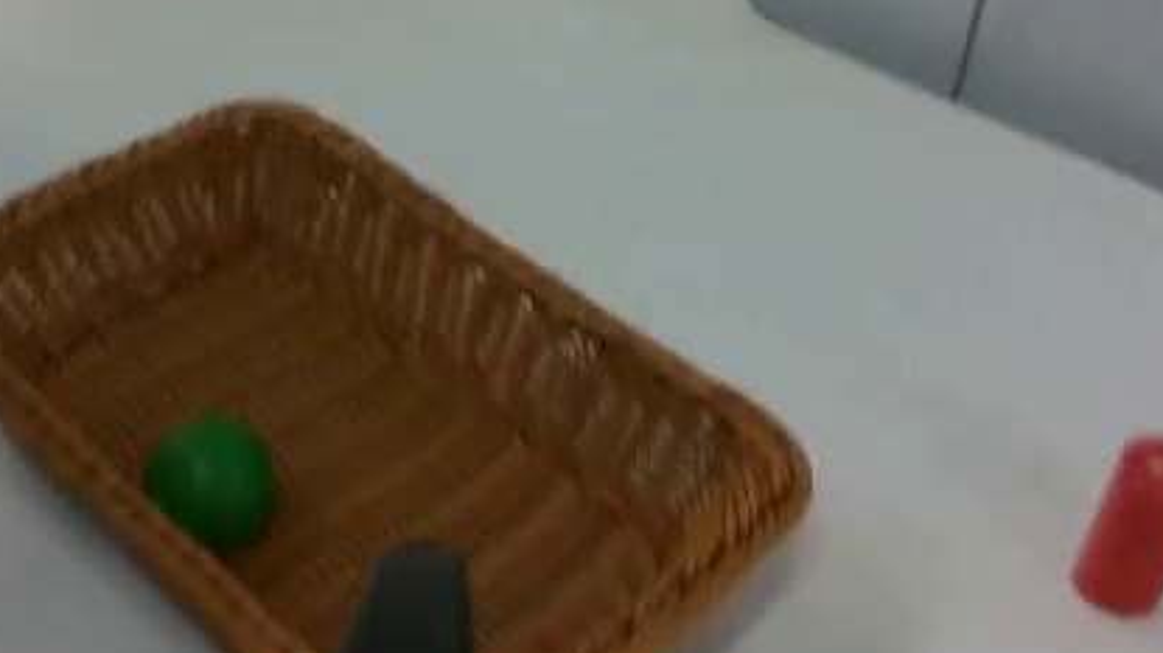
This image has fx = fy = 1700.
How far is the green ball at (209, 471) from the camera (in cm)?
56.7
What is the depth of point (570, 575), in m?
0.574
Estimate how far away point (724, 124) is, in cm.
81.0
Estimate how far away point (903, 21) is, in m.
0.870
